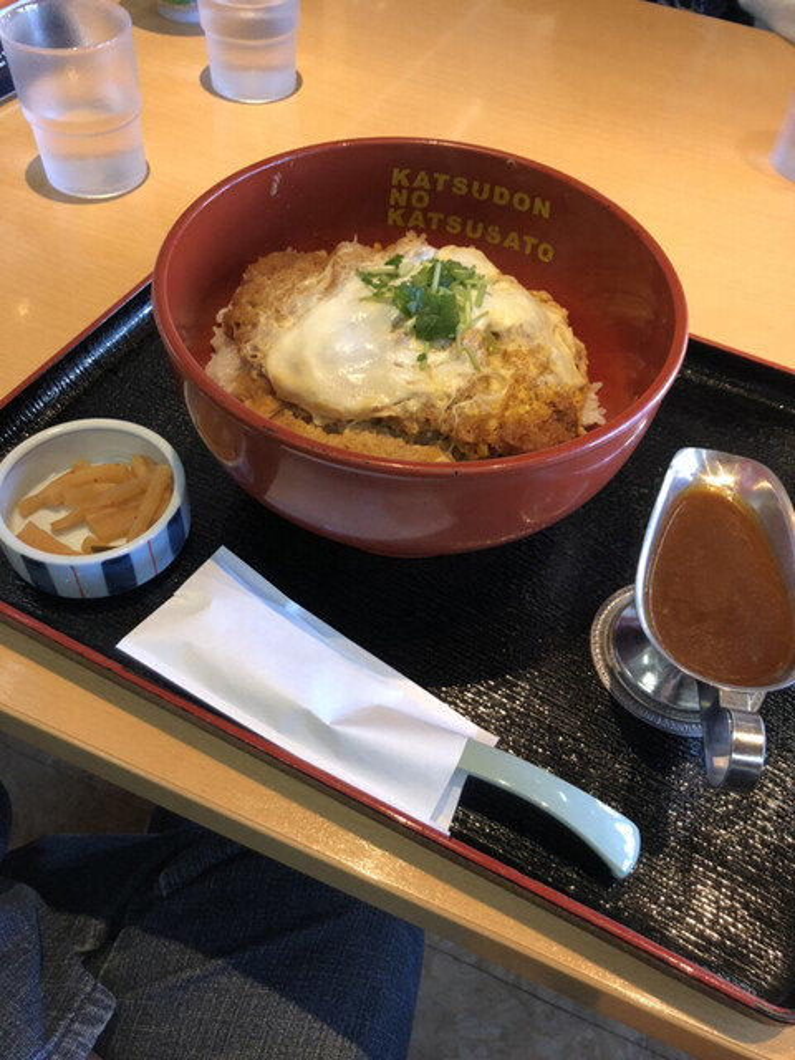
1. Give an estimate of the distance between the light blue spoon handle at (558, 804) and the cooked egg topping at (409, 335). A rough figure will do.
Approximately 0.16 m
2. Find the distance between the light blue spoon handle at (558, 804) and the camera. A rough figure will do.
Approximately 0.34 m
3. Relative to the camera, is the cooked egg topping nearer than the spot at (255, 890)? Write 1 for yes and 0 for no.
1
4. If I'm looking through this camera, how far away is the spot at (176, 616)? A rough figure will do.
Approximately 0.37 m
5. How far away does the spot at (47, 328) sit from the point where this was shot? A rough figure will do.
Approximately 0.48 m
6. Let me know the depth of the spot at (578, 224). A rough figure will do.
Approximately 0.45 m
